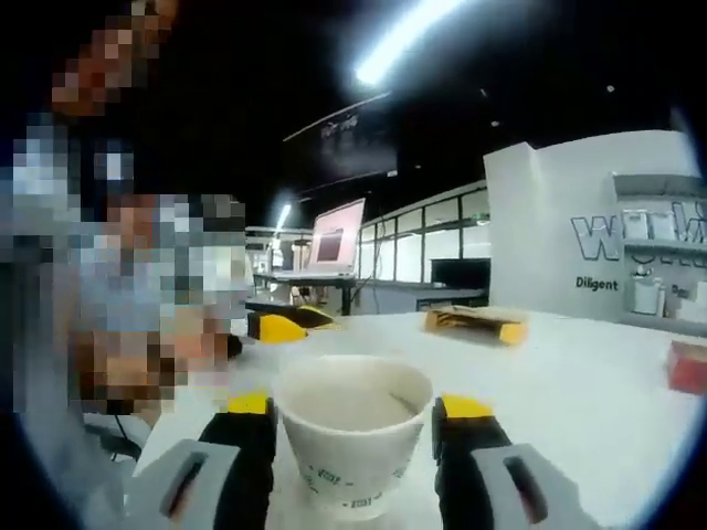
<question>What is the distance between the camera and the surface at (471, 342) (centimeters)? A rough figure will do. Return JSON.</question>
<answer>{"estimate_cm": 43}</answer>
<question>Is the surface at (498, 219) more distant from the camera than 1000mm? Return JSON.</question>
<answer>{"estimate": true}</answer>
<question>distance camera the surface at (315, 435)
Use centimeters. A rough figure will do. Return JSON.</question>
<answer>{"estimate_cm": 7}</answer>
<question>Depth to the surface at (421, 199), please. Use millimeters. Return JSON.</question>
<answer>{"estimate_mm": 4318}</answer>
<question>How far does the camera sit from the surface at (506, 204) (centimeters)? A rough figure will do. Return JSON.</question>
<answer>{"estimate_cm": 222}</answer>
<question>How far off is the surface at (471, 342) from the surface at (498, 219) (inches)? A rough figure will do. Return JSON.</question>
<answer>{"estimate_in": 103}</answer>
